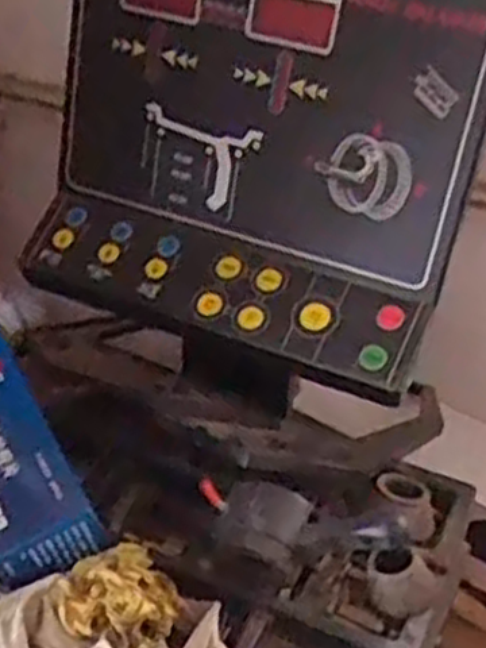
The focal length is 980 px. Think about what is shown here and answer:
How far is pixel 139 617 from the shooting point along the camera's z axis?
29.02 inches

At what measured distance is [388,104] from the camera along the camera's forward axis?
77.6cm

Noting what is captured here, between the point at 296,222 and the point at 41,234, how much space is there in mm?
240

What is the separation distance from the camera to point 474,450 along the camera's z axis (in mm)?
1110

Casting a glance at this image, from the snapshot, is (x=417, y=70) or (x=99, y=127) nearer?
(x=417, y=70)

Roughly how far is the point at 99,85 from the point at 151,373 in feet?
0.95

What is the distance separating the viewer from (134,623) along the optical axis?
2.417 feet

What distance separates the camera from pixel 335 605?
2.758 ft

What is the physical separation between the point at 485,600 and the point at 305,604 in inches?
19.55

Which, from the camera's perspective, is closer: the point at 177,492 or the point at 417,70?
the point at 417,70

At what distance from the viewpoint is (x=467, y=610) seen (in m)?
1.26

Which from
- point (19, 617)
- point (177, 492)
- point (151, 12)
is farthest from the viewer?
point (177, 492)

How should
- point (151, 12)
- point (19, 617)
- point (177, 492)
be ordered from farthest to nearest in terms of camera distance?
point (177, 492) → point (151, 12) → point (19, 617)

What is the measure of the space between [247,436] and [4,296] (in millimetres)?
604

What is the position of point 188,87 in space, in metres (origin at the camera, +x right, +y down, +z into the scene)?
(-0.046, -0.198, 0.842)

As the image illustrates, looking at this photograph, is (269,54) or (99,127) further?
(99,127)

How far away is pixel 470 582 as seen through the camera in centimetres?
122.2

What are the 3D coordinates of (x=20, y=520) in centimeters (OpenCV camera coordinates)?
(-18.2, 16.1, 78.6)

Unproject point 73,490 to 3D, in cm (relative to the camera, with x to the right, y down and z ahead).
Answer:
(-14.1, 13.9, 80.4)

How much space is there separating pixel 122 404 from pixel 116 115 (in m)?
0.27

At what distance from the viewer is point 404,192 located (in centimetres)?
79.8

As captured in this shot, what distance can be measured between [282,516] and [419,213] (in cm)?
27.3

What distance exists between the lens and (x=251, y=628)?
2.754 ft
